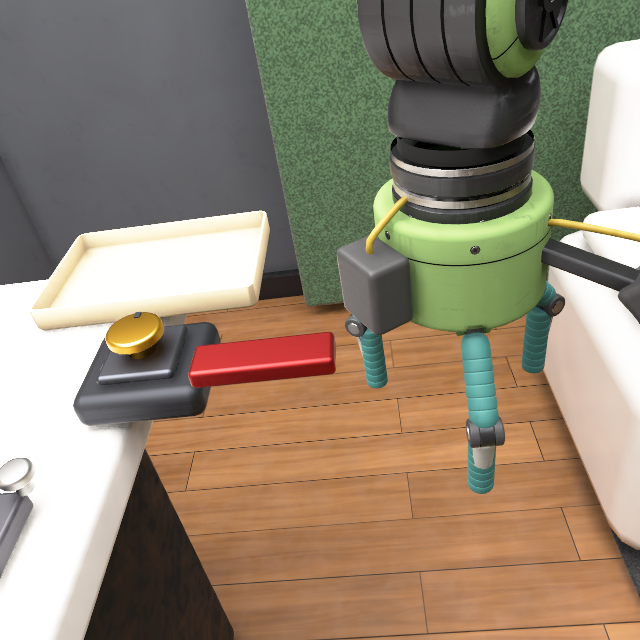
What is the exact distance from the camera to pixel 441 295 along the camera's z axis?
0.886ft

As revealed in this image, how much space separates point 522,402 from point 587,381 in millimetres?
366

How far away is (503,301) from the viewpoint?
0.886 ft

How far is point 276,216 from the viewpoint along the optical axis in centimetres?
202.1

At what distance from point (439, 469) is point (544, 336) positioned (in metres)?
1.176

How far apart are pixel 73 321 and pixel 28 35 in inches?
55.44

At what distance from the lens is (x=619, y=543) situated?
4.055 ft

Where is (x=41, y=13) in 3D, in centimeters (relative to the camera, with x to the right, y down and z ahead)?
(-77.3, -85.1, 165.2)

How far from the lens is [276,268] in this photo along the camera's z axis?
2146 mm

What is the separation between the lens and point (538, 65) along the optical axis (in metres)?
1.529

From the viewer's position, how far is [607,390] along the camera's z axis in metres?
1.144

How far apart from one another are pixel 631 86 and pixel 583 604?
1039 millimetres

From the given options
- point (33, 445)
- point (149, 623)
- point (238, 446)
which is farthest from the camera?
point (238, 446)

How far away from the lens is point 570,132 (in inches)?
64.30

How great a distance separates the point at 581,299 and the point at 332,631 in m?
0.856

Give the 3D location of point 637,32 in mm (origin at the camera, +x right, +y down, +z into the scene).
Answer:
(790, -715, 1480)

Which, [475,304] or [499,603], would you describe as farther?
[499,603]

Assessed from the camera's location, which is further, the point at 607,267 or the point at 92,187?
the point at 92,187

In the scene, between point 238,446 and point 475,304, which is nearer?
point 475,304

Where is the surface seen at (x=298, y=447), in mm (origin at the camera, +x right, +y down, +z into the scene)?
(-58, 342, 1594)

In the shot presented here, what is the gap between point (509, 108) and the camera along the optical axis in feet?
0.757

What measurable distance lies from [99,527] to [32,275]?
175.3 cm

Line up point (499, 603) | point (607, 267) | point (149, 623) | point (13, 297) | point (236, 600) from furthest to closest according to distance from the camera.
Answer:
1. point (236, 600)
2. point (499, 603)
3. point (149, 623)
4. point (13, 297)
5. point (607, 267)
